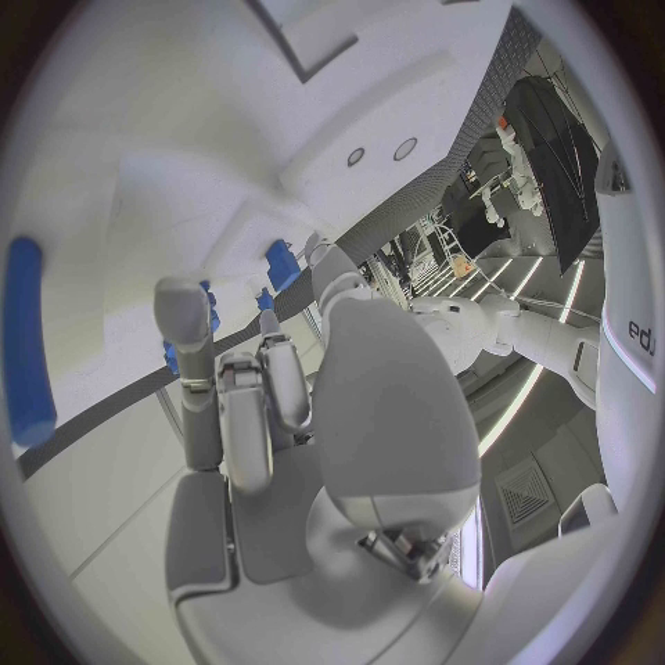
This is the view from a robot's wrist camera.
Estimate the distance that separates the surface at (230, 323) and the surface at (315, 171). Answer: 21.9 centimeters
Identify the one closer to the camera: the surface at (316, 187) or the surface at (208, 190). Answer: the surface at (208, 190)
Is it the surface at (315, 171) or the surface at (338, 196) that's closer to the camera? Answer: the surface at (315, 171)
Depth comparison between the surface at (230, 323) and the surface at (311, 214): which is farther? Answer: the surface at (230, 323)
What depth does the camera see the surface at (298, 214) at? Answer: 12.2 centimeters
how far between the surface at (338, 196) and the surface at (311, 214) Answer: 2.4 centimeters
I want to know how far the surface at (298, 214) is from the surface at (208, 190). Answer: 7.1 centimeters
